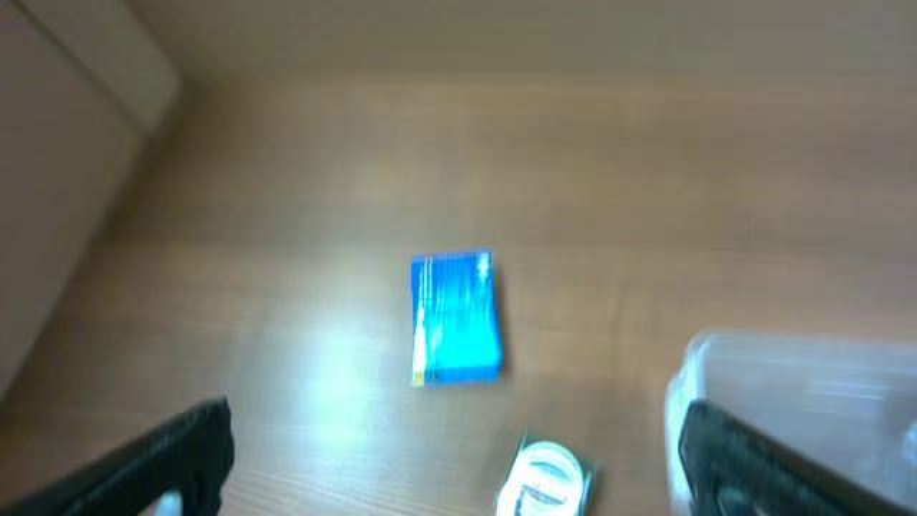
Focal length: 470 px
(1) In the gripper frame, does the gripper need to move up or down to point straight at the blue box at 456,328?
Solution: down
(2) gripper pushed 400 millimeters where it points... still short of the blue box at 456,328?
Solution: no
